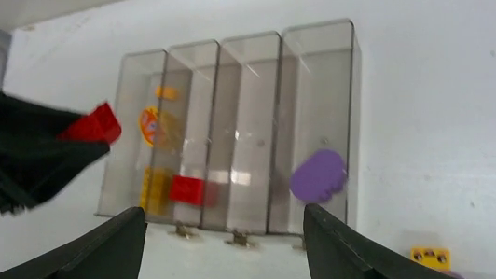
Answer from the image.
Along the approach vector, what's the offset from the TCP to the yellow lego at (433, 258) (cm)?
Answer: 6.5 cm.
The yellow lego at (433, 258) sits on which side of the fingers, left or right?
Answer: Right.
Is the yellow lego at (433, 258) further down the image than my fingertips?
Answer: Yes.
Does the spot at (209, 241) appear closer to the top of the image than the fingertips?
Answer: No.
